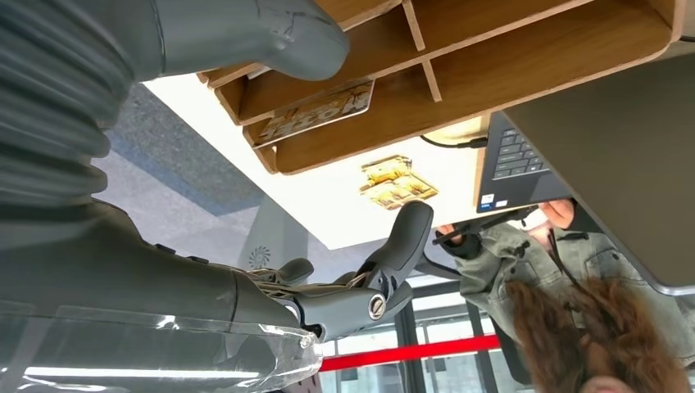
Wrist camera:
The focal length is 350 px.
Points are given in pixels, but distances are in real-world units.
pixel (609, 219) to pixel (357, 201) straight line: 14.1in
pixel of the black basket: not in this picture
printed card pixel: (316, 112)
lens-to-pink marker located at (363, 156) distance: no pink marker in this image
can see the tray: yes
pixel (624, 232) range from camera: 6.8in
